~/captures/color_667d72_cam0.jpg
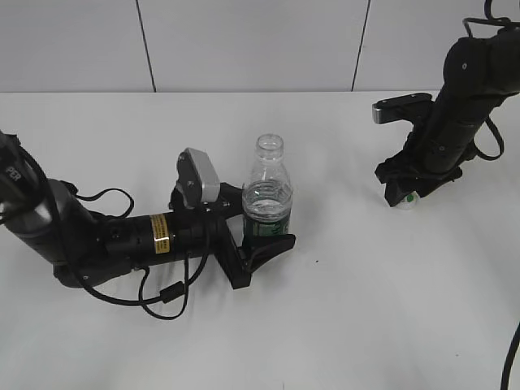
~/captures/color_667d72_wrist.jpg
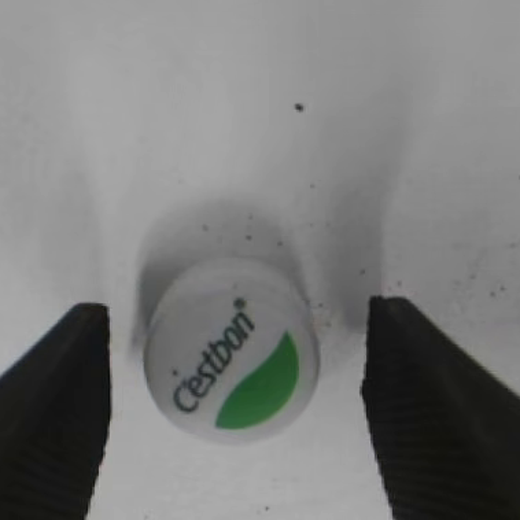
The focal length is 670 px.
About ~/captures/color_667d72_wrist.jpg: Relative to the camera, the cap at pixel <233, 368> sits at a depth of 112 millimetres.
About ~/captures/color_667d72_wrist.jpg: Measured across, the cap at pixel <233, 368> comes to 29 millimetres.
